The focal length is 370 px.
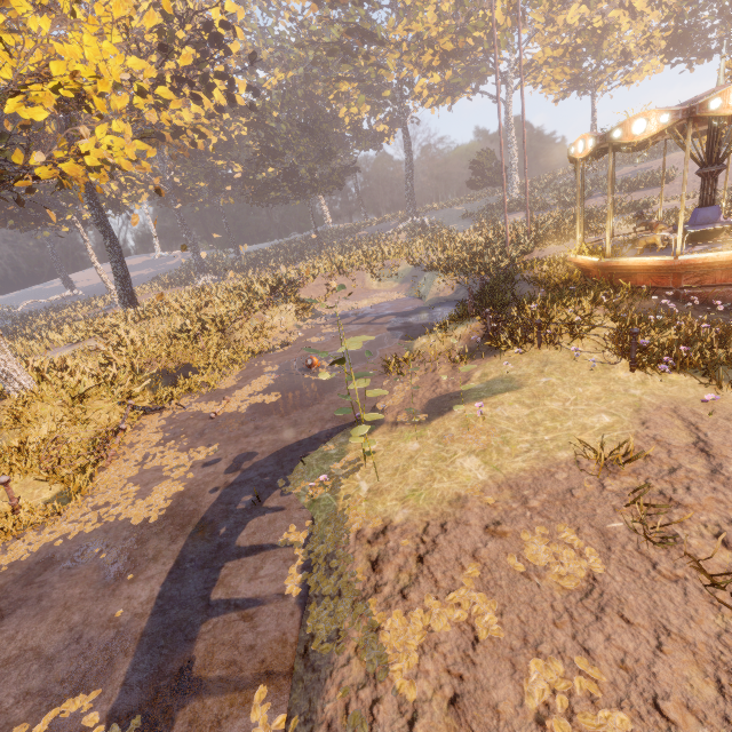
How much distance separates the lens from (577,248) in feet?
43.5

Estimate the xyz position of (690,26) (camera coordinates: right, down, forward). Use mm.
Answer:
(26191, -27392, 29562)

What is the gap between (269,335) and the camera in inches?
752

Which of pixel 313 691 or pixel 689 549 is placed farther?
pixel 689 549

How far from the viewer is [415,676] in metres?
3.25

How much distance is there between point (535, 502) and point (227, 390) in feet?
35.2

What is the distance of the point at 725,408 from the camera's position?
5777mm

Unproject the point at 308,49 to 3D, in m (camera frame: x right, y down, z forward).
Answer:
(-8.48, -46.42, 53.72)

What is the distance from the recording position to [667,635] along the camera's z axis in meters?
3.14

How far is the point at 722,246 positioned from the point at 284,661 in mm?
14783

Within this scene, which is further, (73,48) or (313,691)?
(73,48)

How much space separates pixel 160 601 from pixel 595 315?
10.6 metres

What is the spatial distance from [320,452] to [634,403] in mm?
5881

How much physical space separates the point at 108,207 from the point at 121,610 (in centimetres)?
4801

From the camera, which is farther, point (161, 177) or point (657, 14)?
point (161, 177)

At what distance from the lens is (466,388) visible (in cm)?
621

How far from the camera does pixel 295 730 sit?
3.33m

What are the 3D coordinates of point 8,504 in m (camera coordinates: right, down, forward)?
(-7.60, 2.96, 7.79)

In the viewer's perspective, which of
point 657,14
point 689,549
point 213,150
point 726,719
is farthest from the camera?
point 657,14

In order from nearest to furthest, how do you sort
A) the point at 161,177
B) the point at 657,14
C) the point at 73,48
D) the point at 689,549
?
the point at 689,549 → the point at 73,48 → the point at 657,14 → the point at 161,177

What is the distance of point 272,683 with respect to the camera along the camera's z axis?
3.85 meters

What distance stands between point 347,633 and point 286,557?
1.83m

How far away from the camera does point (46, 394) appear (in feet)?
35.1
